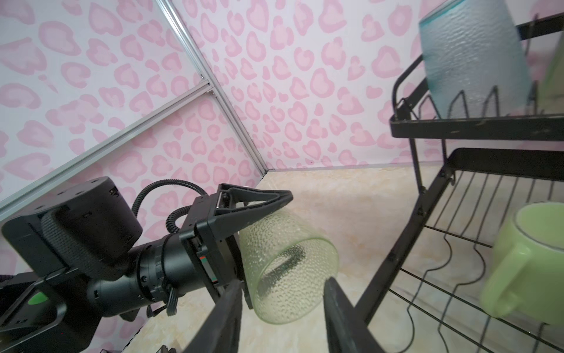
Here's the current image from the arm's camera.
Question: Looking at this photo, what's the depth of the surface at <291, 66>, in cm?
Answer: roughly 55.1 cm

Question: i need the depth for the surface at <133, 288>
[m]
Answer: roughly 0.178 m

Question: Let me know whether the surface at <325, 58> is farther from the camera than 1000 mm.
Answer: no

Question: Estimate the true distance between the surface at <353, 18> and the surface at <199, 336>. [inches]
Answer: roughly 20.9 in

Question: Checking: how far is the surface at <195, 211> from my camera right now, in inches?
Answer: roughly 7.3 in

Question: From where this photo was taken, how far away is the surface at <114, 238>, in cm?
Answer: roughly 16.7 cm

